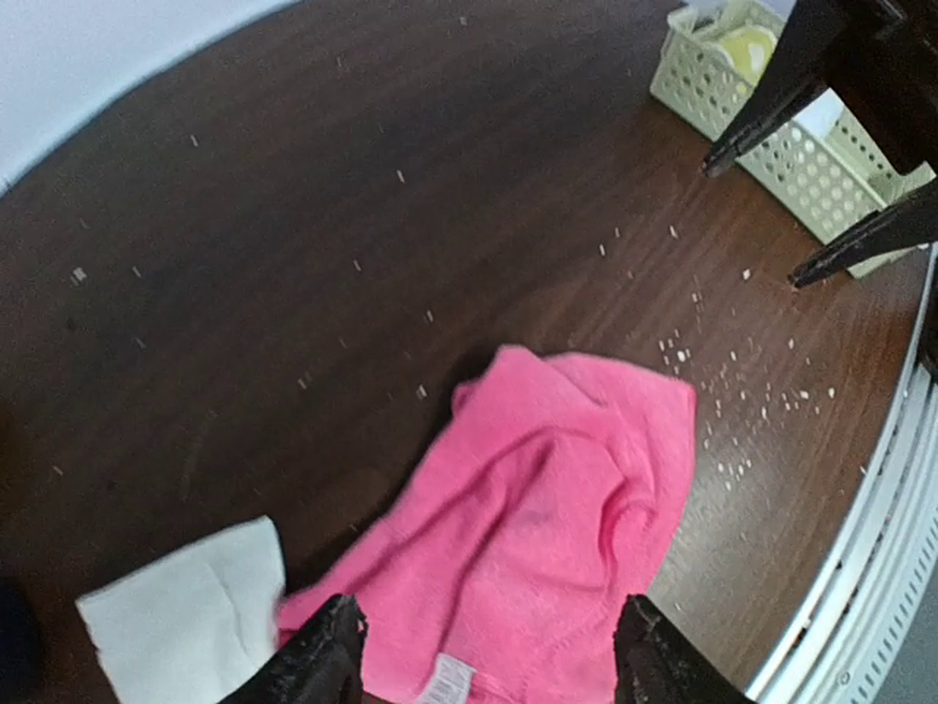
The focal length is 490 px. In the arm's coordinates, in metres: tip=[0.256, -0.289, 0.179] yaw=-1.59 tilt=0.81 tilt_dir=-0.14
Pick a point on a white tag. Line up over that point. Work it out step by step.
White tag: pixel (450, 682)
Spot straight below the gripper: (449, 584)
Error right in the image ≈ 0.000 m
Error up in the image ≈ -0.046 m
Image right, in the arm's axes = (cos(yaw), sin(yaw)) = (cos(-1.59), sin(-1.59)) = (-0.019, -1.000)
Image up, in the arm's axes = (-sin(yaw), cos(yaw)) = (1.000, -0.019)
Move = error right · image right + error up · image up = 0.000 · (-0.019, -1.000) + (-0.046) · (1.000, -0.019) = (-0.046, 0.001) m
New position = tip + move = (0.256, -0.289) + (-0.046, 0.001) = (0.210, -0.288) m
Length of the move = √((-0.046)² + 0.001²) = 0.046 m
Lined up before the move (within 0.02 m)? 0.046 ≥ 0.02, so no
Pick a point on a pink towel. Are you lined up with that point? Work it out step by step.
Pink towel: pixel (535, 517)
Spot straight below the gripper: (449, 584)
Error right in the image ≈ 0.038 m
Error up in the image ≈ 0.032 m
Image right, in the arm's axes = (cos(yaw), sin(yaw)) = (cos(-1.59), sin(-1.59)) = (-0.019, -1.000)
Image up, in the arm's axes = (-sin(yaw), cos(yaw)) = (1.000, -0.019)
Move = error right · image right + error up · image up = 0.038 · (-0.019, -1.000) + 0.032 · (1.000, -0.019) = (0.031, -0.039) m
New position = tip + move = (0.256, -0.289) + (0.031, -0.039) = (0.287, -0.328) m
Length of the move = √(0.031² + (-0.039)²) = 0.050 m
Lined up (within 0.02 m)? 0.050 ≥ 0.02, so no
